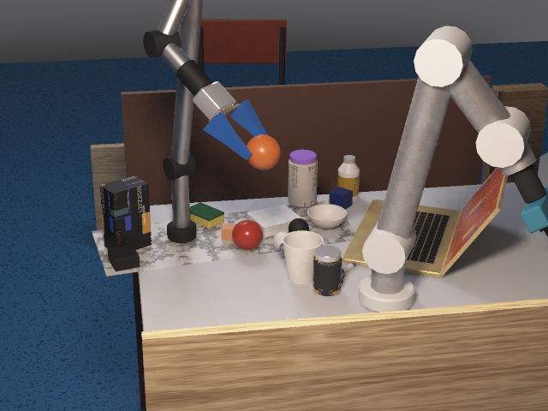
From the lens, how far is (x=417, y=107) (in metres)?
1.911

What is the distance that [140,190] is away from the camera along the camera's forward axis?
229.5 cm

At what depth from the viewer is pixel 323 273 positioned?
2132 millimetres

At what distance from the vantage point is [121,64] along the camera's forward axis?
670.0 centimetres

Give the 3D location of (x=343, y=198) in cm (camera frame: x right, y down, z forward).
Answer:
(18.0, -1.9, 253.2)

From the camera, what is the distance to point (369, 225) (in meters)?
2.449

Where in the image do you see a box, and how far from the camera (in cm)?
(273, 219), 243.8 cm

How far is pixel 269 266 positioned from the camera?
228.0 centimetres

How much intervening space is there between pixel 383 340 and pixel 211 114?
726 millimetres

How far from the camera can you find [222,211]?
2477 mm

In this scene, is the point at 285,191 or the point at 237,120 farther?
the point at 285,191

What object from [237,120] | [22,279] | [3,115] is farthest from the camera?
[3,115]

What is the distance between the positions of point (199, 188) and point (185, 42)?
0.893 m

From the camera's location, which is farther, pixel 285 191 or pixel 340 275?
pixel 285 191

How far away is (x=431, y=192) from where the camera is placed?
266.0 cm

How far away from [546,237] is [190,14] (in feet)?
3.397

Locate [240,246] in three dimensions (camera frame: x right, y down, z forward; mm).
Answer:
(-80, 96, 2328)

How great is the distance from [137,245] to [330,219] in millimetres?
498
